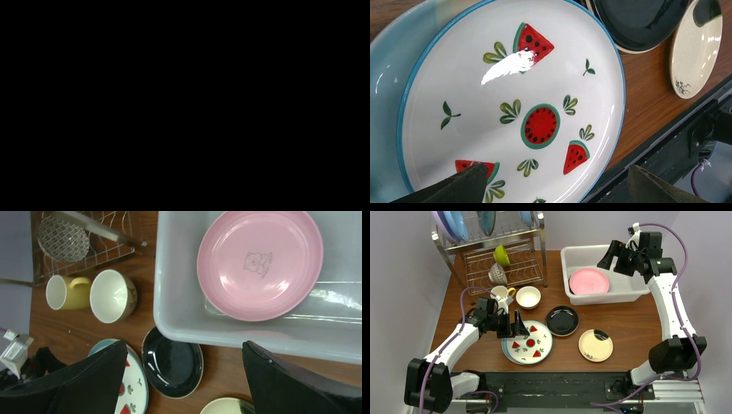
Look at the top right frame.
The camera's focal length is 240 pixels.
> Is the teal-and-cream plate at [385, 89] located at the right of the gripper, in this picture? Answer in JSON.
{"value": false}
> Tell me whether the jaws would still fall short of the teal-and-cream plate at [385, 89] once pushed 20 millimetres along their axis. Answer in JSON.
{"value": true}
